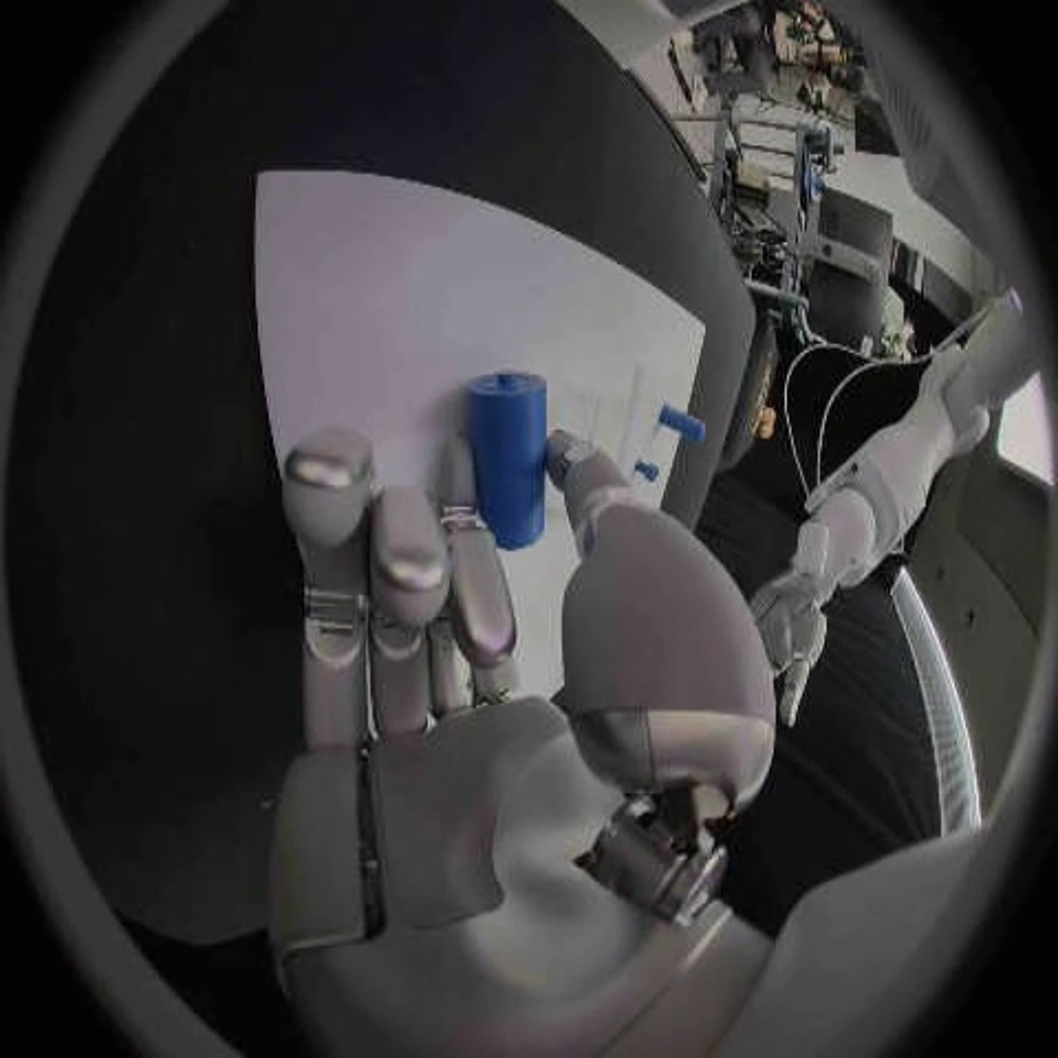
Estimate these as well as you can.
Prompt: Set the gripper width for the blue cylinder at <508, 408>: how wide is it?
Response: That'd be about 2.9 cm.

